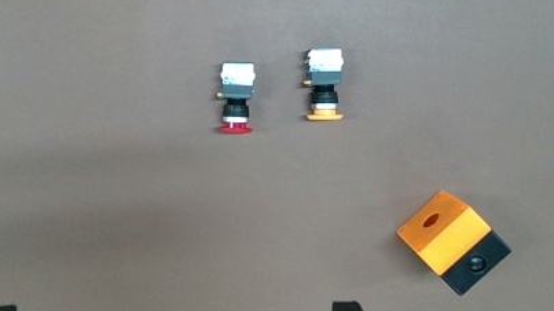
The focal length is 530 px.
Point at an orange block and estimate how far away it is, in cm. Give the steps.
Location: (447, 227)
Edge pixels: (418, 254), (469, 207)
Span in pixels = sqrt((469 - 418)**2 + (254 - 207)**2) = 69 px
Physical span ~ 7.0 cm
Depth = focal length * physical span / span in pixels = 530 * 7.0 / 69 = 53.8 cm
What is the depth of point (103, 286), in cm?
63.1
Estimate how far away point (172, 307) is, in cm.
63.1
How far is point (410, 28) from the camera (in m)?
0.584
